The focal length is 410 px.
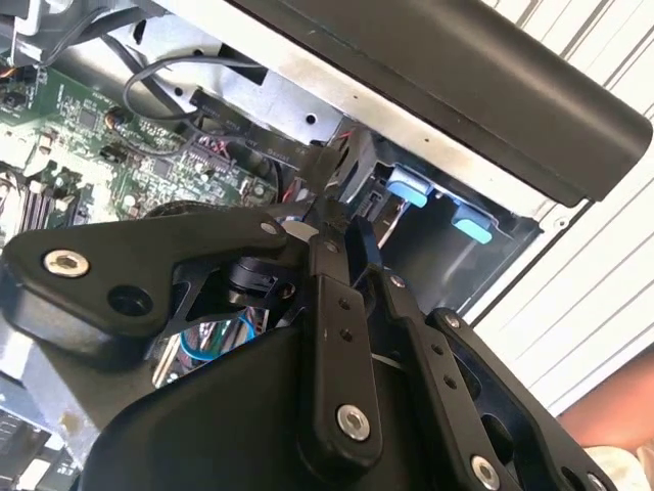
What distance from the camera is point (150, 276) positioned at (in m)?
0.076

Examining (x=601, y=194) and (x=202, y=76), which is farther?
(x=202, y=76)

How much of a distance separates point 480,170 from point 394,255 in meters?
0.139

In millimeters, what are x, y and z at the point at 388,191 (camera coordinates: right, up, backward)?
(25, 22, -164)

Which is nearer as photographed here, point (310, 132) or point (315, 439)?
point (315, 439)

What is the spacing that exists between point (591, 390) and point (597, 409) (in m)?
0.072

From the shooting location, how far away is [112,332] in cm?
6.4

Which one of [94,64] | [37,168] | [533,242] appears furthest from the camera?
[37,168]

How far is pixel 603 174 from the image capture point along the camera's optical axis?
13.7cm

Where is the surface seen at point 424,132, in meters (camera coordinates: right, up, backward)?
(0.033, 0.037, -0.134)

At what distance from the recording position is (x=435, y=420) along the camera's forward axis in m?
0.074

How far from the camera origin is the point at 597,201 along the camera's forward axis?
0.141 m

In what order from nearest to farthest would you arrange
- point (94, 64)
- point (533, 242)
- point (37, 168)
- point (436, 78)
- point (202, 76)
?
point (436, 78)
point (533, 242)
point (202, 76)
point (94, 64)
point (37, 168)

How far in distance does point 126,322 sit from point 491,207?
139 millimetres

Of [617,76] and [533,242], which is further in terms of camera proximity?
[617,76]

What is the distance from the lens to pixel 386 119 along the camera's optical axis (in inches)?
5.23

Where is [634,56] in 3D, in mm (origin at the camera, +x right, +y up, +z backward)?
(211, 129, -274)

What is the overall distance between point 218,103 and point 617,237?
341mm

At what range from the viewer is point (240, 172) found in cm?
30.0

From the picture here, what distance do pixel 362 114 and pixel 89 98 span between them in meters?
0.239

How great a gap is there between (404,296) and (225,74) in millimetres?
142

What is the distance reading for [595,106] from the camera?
0.132 meters

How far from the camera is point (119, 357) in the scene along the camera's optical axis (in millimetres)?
66
